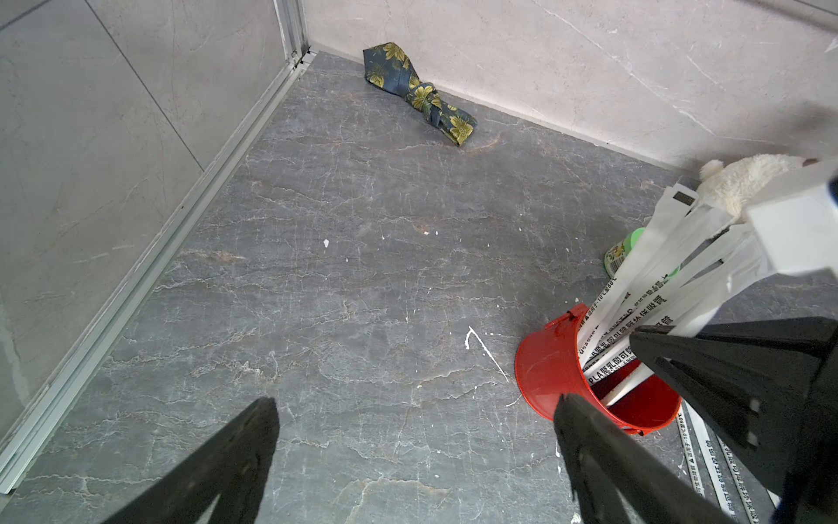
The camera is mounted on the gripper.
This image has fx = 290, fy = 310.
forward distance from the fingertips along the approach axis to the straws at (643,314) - 11 centimeters
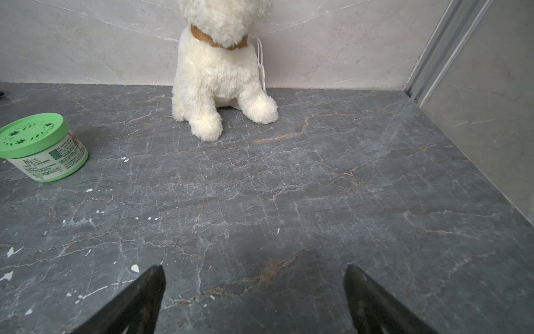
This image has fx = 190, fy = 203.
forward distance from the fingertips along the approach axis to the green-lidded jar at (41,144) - 13 centimeters
